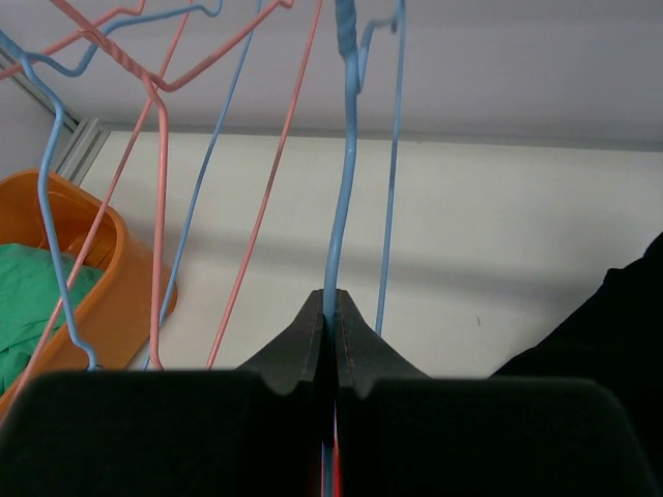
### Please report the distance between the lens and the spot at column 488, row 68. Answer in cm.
54.3 cm

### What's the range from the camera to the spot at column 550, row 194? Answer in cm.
57.9 cm

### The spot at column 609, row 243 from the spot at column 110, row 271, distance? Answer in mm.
625 mm

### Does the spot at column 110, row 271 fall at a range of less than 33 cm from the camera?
no

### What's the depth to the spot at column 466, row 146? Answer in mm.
643 mm

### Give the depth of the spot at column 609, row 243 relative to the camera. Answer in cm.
53.1 cm

